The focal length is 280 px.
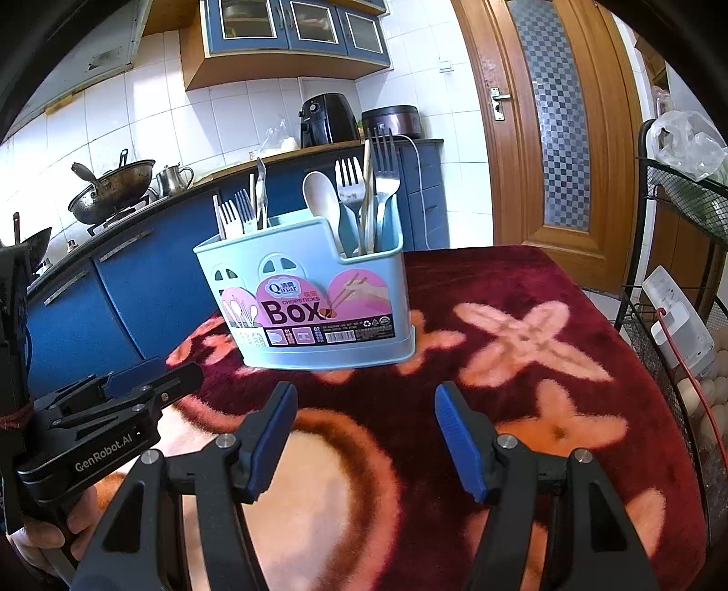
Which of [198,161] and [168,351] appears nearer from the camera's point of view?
[168,351]

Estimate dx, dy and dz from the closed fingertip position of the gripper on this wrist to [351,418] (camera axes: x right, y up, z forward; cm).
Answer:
(-1.1, -4.1, 6.9)

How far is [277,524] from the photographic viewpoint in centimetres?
12.9

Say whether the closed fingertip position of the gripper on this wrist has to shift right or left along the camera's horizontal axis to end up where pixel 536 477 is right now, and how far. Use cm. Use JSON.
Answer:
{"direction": "right", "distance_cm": 4.6}

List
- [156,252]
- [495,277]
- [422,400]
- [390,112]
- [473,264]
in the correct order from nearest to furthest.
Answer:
[422,400], [495,277], [473,264], [156,252], [390,112]

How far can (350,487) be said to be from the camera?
14.9 centimetres

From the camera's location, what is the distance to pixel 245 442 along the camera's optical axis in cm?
7.6

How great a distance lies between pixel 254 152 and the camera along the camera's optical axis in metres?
1.071

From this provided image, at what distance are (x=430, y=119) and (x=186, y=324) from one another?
5.117ft

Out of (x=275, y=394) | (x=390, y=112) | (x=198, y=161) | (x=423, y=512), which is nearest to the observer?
(x=275, y=394)

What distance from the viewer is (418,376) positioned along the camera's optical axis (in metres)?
0.230

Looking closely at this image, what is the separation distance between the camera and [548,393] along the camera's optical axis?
0.566 ft

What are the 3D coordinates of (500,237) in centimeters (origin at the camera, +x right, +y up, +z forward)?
(74.6, 43.3, 136.9)

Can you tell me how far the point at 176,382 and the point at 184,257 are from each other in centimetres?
60.9

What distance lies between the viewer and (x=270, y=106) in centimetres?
105.3

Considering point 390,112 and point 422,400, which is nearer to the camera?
point 422,400

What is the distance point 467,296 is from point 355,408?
0.200 meters

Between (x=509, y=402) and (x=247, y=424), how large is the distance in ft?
0.575

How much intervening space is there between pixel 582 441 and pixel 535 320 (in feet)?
0.507

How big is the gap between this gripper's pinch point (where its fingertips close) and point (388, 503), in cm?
7.5

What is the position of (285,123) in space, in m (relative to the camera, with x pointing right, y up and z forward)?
(-0.358, 0.856, 0.993)

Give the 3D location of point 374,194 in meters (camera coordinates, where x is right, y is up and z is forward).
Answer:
(0.008, 0.107, 0.230)

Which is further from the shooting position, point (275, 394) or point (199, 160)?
point (199, 160)

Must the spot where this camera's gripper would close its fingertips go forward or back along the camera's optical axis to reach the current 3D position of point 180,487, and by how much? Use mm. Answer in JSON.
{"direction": "back", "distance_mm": 71}

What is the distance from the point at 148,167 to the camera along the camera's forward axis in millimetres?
569

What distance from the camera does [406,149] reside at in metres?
1.131

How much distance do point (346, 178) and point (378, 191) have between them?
3.1 centimetres
